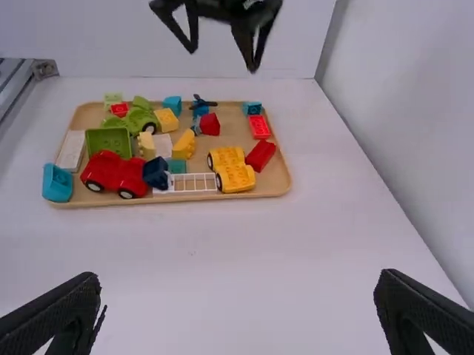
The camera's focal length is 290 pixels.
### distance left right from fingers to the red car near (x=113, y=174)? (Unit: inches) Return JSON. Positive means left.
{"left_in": 7.2}

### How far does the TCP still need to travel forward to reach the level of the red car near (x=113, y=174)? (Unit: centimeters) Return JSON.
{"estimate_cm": 31.2}

